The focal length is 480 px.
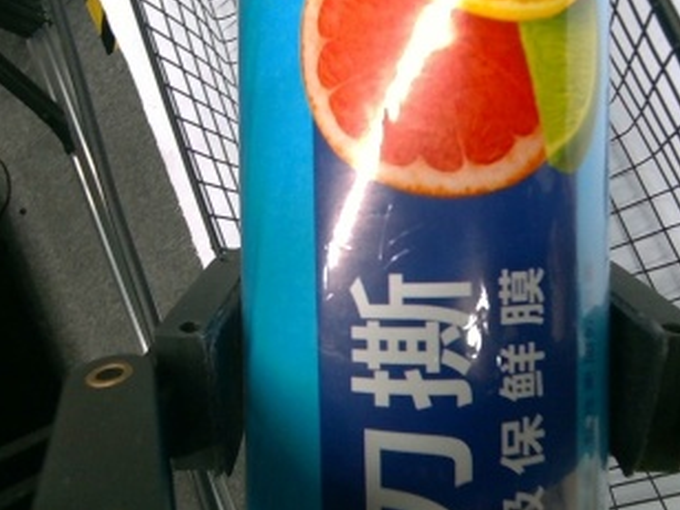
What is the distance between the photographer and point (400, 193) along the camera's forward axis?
0.05m

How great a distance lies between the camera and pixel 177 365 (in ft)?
0.23

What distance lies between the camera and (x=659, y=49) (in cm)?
17.8

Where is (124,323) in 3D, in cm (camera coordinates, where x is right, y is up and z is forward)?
(-48.5, -15.4, 109.8)

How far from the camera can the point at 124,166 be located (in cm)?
112.2

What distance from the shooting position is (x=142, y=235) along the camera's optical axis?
1101 millimetres

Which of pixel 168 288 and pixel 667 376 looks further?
pixel 168 288

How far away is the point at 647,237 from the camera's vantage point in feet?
0.59

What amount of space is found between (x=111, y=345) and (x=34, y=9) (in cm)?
84.8

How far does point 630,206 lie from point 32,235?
4.458 ft

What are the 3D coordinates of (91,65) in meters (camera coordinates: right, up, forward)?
(-0.594, 0.455, 1.161)

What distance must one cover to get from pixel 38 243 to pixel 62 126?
11.63 inches

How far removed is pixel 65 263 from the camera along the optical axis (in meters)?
1.17

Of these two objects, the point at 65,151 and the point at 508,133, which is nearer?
the point at 508,133

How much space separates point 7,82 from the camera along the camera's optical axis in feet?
3.64

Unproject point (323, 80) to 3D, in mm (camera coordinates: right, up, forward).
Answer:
(-2, 19, 53)

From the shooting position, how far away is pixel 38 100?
1.14 m

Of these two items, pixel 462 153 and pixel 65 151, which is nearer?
pixel 462 153

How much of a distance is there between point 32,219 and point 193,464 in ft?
4.49

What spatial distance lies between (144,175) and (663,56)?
1.08 meters

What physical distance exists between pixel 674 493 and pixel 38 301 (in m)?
1.35
